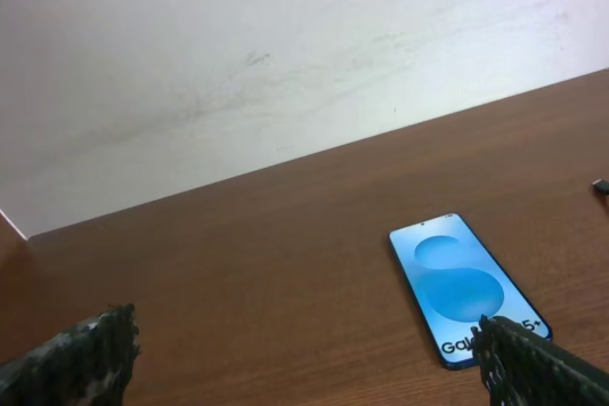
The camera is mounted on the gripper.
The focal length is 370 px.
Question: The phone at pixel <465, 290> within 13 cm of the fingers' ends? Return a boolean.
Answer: false

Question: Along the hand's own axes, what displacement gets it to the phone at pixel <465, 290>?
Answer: right 12.1 cm, down 11.9 cm, forward 16.1 cm

